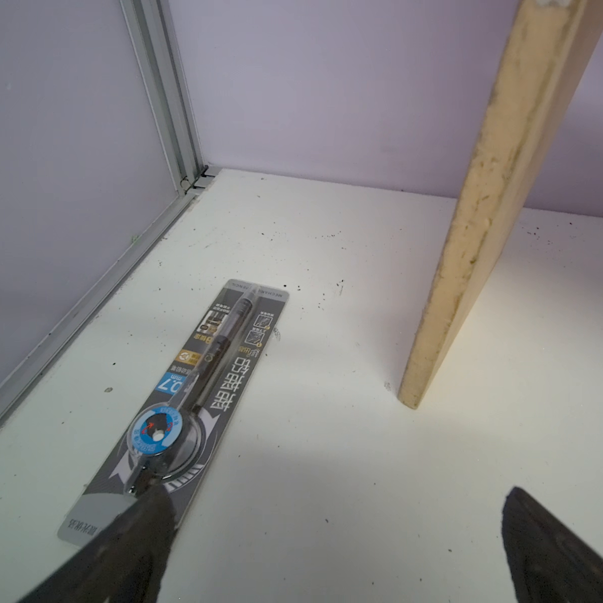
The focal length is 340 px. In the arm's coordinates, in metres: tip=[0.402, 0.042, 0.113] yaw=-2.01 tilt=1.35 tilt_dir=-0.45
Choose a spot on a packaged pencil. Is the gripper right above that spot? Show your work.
Packaged pencil: at (195, 386)
Spot straight below the gripper: (331, 593)
Gap right in the picture ≈ -0.091 m
Gap up in the picture ≈ 0.100 m
Picture right, in the arm's axes = (cos(yaw), sin(yaw)) = (cos(-2.01), sin(-2.01)) = (-0.425, -0.905)
Picture up, in the arm's axes = (-sin(yaw), cos(yaw)) = (0.905, -0.425)
Move = gap right × picture right + gap up × picture up = -0.091 × (-0.425, -0.905) + 0.100 × (0.905, -0.425) = (0.129, 0.040) m
Target = tip + move = (0.402, 0.042) + (0.129, 0.040) = (0.531, 0.082) m
Length of the move = √(0.129² + 0.040²) = 0.135 m
Lined up (within 0.02 m)? 0.135 ≥ 0.02, so no
